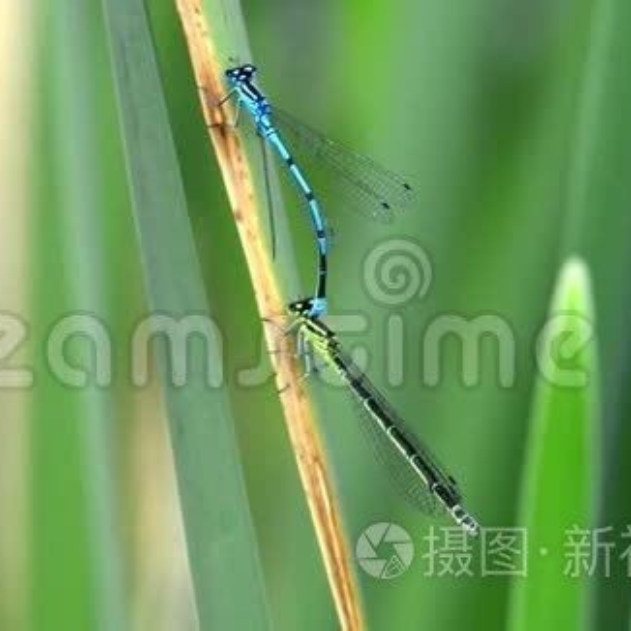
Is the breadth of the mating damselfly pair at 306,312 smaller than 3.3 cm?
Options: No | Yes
Yes

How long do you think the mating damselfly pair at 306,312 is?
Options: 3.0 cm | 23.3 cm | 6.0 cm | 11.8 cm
6.0 cm

